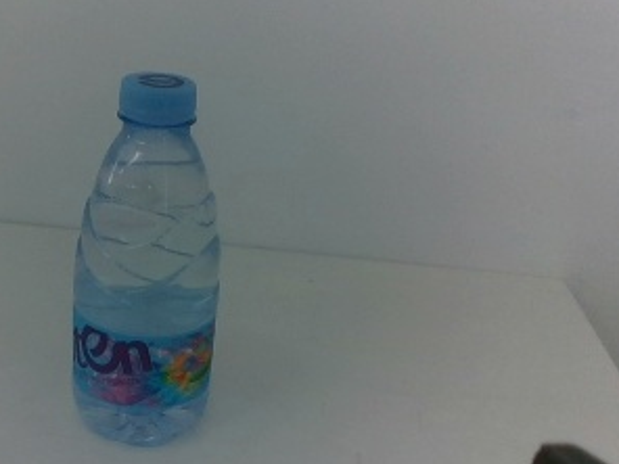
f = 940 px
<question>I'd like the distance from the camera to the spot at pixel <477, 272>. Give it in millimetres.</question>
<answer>Its depth is about 687 mm.</answer>
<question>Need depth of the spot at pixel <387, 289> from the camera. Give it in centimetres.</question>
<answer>It's about 63.8 cm away.</answer>
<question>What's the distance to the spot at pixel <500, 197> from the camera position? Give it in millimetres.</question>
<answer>Depth: 664 mm.</answer>
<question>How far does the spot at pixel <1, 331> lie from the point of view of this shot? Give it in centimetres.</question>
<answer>About 51.0 cm.</answer>
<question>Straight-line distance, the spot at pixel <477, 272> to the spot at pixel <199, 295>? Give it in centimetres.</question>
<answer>My estimate is 32.2 cm.</answer>
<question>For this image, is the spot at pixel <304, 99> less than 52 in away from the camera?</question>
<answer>yes</answer>
